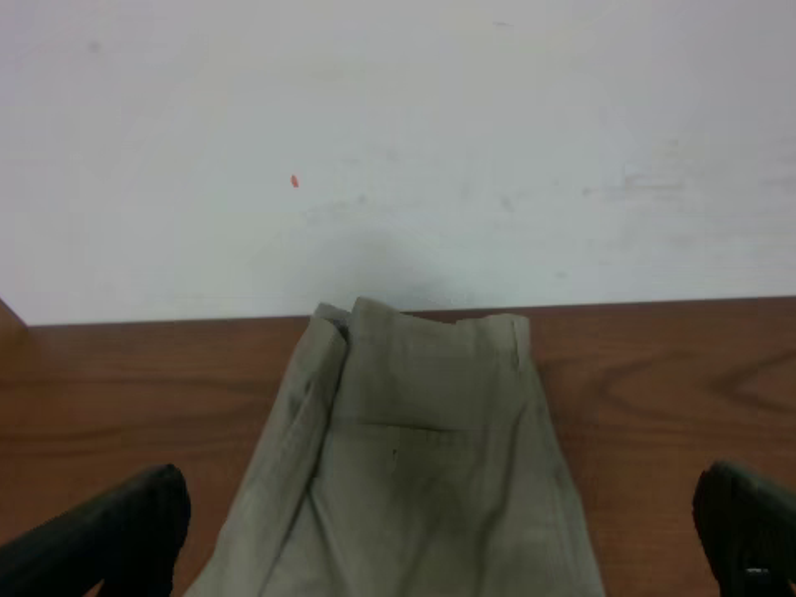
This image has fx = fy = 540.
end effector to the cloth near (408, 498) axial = 21.8 cm
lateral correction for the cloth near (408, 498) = left
